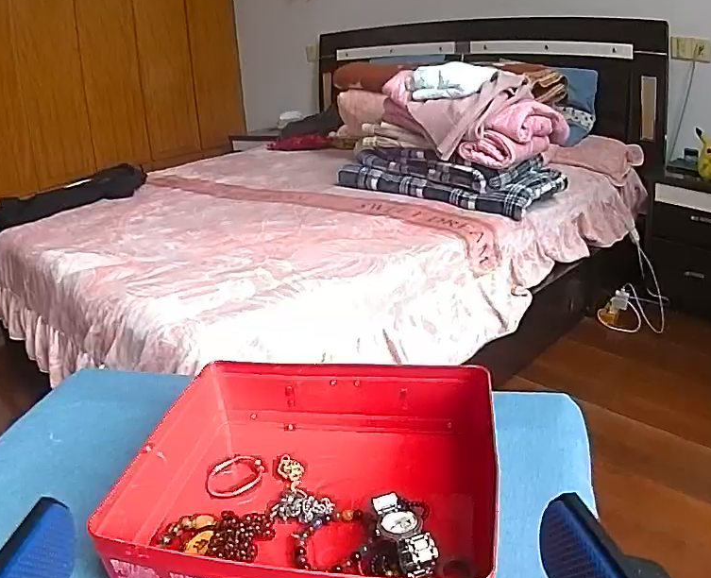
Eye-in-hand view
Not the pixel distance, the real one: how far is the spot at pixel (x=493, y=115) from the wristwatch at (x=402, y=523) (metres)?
1.213 metres
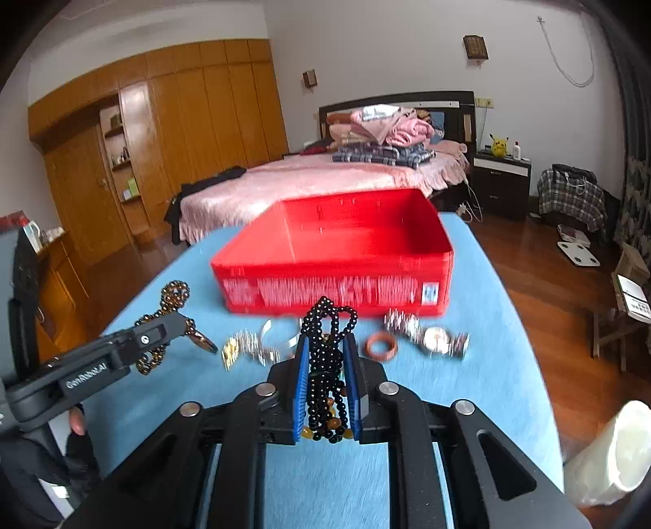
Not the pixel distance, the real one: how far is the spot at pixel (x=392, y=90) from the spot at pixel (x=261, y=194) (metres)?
2.098 metres
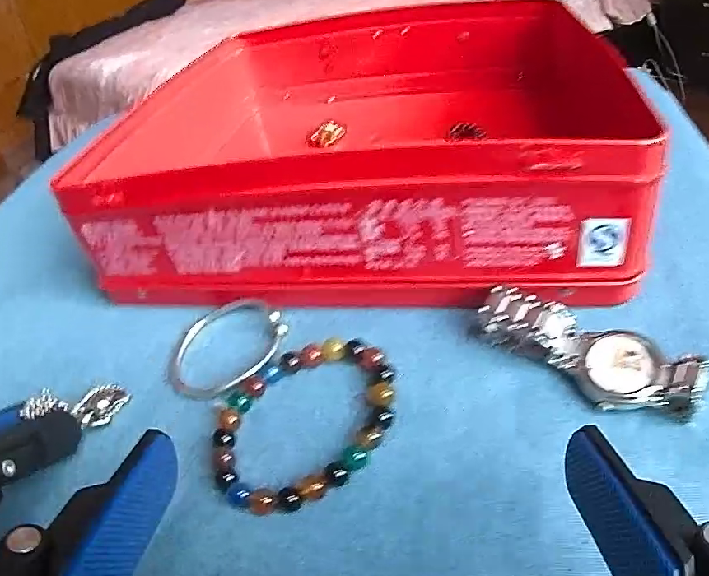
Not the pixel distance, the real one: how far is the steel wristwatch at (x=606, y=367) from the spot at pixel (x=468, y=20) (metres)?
0.265 metres
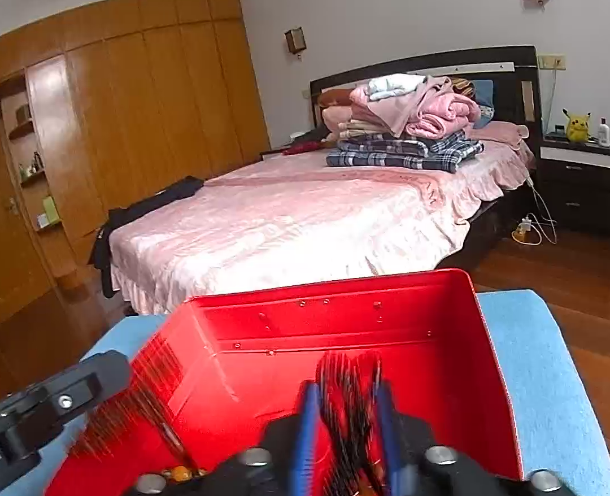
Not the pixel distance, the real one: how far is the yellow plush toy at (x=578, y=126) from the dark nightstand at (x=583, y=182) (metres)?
0.297 metres
